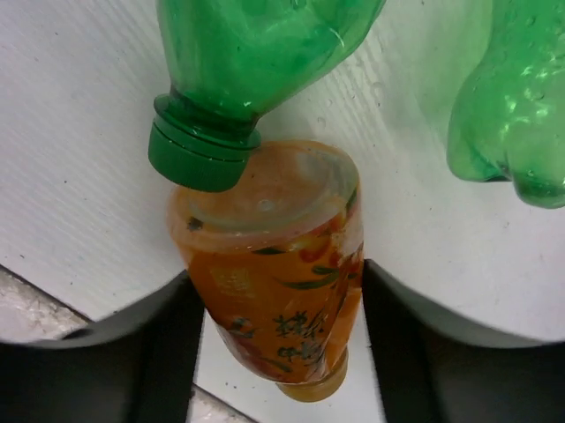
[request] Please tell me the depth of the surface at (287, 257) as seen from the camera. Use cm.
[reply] 9.5 cm
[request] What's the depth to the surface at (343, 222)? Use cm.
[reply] 10.1 cm
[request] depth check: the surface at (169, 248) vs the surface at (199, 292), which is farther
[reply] The surface at (169, 248)
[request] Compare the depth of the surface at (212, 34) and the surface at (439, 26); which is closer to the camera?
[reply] The surface at (212, 34)
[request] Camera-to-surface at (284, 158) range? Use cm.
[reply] 11.7 cm
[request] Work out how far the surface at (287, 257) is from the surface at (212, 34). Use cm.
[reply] 5.9 cm
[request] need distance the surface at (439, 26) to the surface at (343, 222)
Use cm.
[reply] 8.1 cm
